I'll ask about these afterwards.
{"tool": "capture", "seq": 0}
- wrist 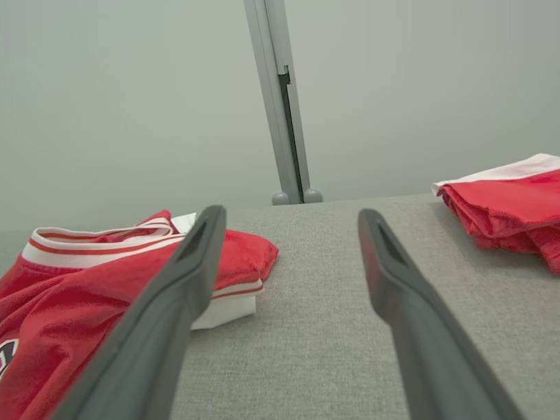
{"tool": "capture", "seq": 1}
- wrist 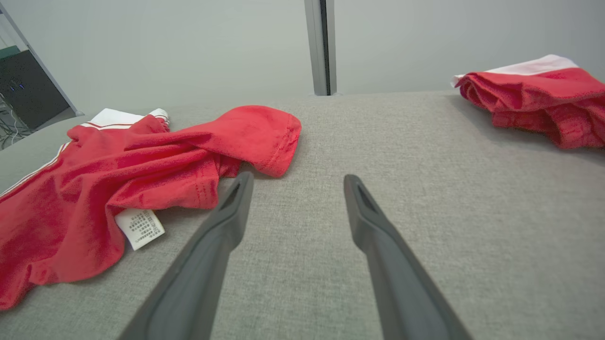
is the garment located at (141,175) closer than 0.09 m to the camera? no
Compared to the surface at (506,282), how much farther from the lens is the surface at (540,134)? approx. 0.086 m
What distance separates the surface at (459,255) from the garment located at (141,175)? approx. 0.222 m
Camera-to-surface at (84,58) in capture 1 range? approx. 0.715 m
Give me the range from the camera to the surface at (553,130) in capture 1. approx. 0.192 m
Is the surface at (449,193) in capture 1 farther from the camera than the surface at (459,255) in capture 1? yes
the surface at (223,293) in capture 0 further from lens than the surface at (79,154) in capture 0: no
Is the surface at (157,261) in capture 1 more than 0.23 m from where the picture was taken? no
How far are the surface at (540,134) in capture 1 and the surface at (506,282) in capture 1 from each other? approx. 0.171 m
